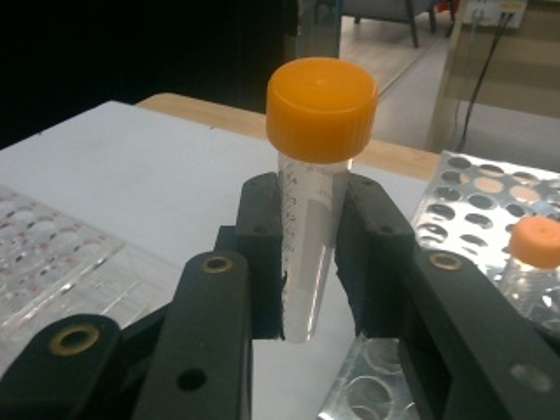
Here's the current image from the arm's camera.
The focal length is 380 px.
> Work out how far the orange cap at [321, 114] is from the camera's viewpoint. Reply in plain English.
The range from the camera to the orange cap at [321, 114] is 6.1cm.
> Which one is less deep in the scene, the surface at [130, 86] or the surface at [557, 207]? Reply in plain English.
Of the surface at [557, 207] and the surface at [130, 86], the one nearer the lens is the surface at [557, 207].
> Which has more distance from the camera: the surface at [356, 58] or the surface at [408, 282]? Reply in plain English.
Between the surface at [408, 282] and the surface at [356, 58], the greater distance from the camera belongs to the surface at [356, 58].
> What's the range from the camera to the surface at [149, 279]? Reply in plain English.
The depth of the surface at [149, 279] is 30.8cm.
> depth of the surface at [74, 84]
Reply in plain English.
The depth of the surface at [74, 84] is 95.4cm.
